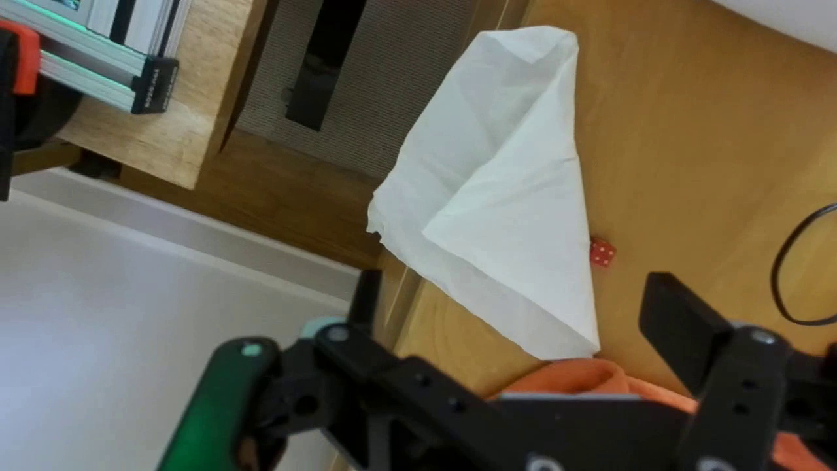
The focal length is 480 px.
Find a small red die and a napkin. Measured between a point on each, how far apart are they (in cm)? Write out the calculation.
Small red die: pixel (603, 252), depth ≈ 33.5 cm
Napkin: pixel (510, 203), depth ≈ 31.6 cm
Gap across the image ≈ 7.6 cm
Depth gap = 33.5 - 31.6 = 1.9 cm
Total distance = √(gap across the image² + depth gap²) = √(7.6² + 1.9²) = 7.8 cm
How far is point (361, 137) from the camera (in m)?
1.05
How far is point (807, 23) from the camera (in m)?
0.28
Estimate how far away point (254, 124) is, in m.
1.04
